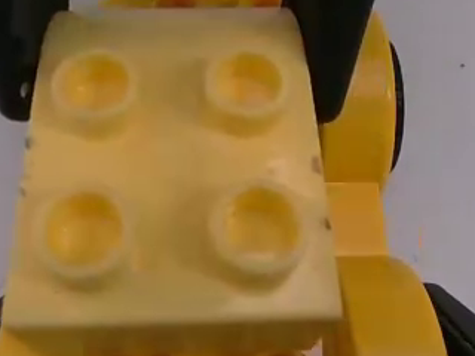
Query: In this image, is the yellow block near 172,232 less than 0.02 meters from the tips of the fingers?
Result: no
